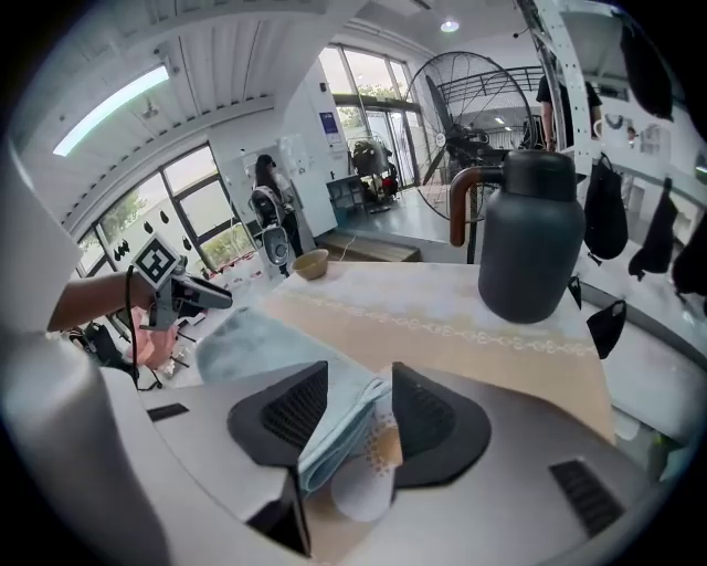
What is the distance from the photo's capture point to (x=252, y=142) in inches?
71.14

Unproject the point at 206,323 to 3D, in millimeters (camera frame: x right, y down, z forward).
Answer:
(-2294, 646, 1978)

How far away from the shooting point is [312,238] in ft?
9.114

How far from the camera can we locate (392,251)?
5.633 feet

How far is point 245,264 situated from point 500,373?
2.901 m

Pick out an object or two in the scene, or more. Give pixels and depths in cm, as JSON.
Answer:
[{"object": "towel", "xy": [238, 333], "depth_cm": 27.3}]

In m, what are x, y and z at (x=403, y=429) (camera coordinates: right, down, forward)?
(0.029, 0.093, 0.081)

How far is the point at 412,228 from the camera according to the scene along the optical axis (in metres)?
1.871

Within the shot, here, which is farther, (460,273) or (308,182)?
(308,182)

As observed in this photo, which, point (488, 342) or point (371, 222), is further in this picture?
point (371, 222)

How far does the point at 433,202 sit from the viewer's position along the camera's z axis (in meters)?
2.639

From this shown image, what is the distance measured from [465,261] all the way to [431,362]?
1426 mm

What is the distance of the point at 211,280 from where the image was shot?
88.41 inches

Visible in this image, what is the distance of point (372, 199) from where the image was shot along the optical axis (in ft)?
11.322

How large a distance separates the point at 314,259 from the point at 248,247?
9.994 feet

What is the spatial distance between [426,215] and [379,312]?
91.24 inches

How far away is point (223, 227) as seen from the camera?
2447mm

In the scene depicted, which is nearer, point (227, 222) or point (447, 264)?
point (447, 264)
